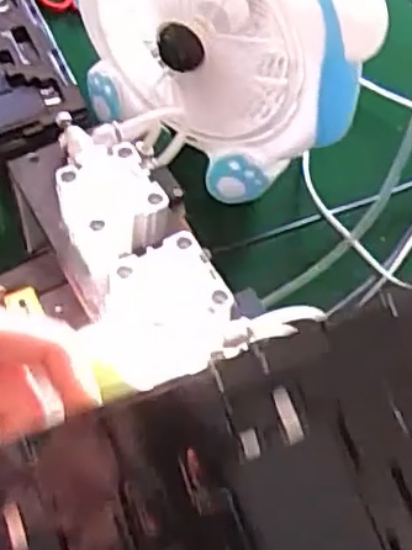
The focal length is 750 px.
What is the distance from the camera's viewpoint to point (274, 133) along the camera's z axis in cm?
59.4

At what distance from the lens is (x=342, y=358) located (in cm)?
26.6

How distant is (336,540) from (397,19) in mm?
714

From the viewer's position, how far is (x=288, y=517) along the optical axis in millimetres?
267

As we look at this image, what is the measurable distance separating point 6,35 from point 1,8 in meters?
0.043

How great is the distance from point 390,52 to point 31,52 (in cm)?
42.2

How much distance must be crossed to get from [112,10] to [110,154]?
0.260 m

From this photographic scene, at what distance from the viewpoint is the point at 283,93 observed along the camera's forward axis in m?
0.564

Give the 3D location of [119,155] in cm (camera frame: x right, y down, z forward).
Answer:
(-4.7, -6.5, 40.2)

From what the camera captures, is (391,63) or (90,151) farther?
(391,63)

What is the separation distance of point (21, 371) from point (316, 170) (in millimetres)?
534

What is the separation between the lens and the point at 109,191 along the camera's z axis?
0.395 meters

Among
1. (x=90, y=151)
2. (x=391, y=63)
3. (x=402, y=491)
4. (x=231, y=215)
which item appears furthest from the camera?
(x=391, y=63)

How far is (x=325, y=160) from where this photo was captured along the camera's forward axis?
2.493 feet

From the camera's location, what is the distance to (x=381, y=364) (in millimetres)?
263

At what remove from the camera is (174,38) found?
54.1 centimetres

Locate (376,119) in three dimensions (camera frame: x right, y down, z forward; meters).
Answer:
(0.167, -0.154, 0.734)

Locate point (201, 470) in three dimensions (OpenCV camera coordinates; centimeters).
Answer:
(-0.2, 6.7, 27.2)

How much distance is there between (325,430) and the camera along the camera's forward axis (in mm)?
268

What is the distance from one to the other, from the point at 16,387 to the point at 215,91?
0.358m

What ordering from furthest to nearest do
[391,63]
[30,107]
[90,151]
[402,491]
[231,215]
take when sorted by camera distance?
[391,63] > [231,215] > [30,107] > [90,151] > [402,491]

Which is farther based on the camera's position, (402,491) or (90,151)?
(90,151)
